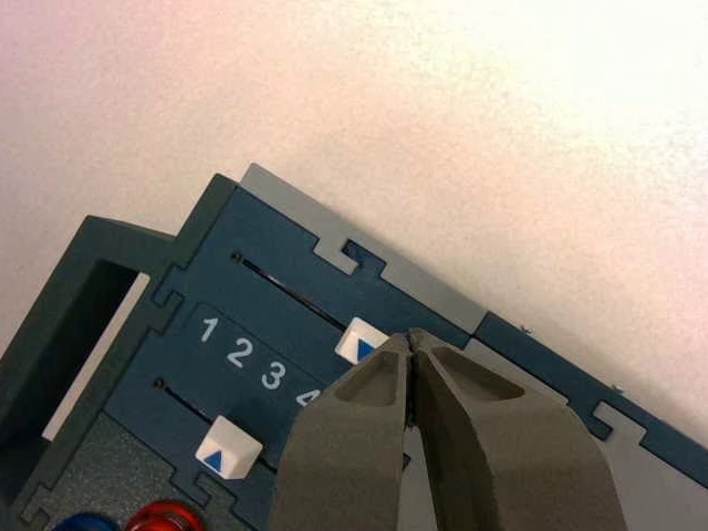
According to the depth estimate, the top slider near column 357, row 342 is 158 mm from the camera.
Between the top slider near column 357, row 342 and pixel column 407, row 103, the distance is 148 mm.
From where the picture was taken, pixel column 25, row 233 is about 290 mm away.
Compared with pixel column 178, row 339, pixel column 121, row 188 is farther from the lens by 105 mm.
